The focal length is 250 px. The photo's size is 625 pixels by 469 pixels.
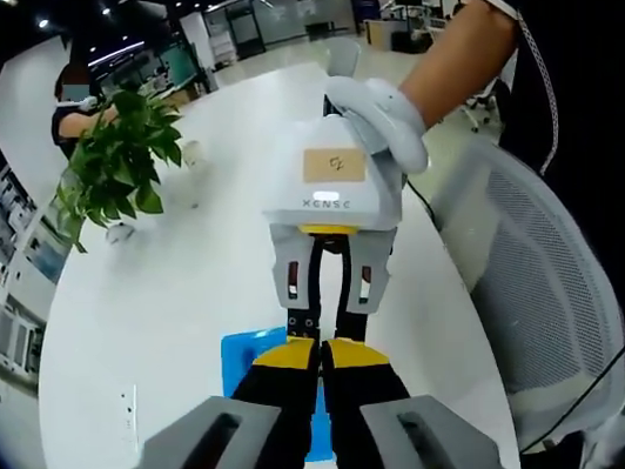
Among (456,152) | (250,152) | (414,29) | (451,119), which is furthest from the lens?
(414,29)

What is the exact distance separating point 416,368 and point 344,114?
29.9 centimetres

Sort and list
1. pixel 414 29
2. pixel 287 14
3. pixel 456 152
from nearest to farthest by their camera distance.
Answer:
pixel 456 152 → pixel 414 29 → pixel 287 14

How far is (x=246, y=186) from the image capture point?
0.57 metres

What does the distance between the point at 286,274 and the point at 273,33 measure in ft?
22.43

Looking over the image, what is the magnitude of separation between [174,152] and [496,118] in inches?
103.33

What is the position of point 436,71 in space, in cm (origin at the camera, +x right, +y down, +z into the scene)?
(11.1, -14.7, 16.7)

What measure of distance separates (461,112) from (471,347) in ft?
8.25

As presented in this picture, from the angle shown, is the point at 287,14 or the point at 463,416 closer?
the point at 463,416

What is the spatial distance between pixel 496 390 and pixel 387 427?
1.026ft

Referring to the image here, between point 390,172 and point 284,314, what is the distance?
0.957 ft

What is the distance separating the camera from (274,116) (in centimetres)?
80.3

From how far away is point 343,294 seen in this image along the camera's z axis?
17.2 centimetres

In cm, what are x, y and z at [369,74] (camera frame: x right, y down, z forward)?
(79.4, -225.0, 291.0)

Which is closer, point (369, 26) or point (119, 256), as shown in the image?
point (119, 256)

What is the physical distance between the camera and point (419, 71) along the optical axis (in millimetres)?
175

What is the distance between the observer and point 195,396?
0.29 meters

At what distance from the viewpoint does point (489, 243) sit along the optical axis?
0.32 m

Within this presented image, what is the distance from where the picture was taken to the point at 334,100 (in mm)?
105

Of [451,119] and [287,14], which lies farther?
[287,14]

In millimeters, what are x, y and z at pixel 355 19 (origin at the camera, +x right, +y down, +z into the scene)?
(1045, -5404, 4427)

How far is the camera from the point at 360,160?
3.83 inches

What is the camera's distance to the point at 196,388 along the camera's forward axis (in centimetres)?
29.5
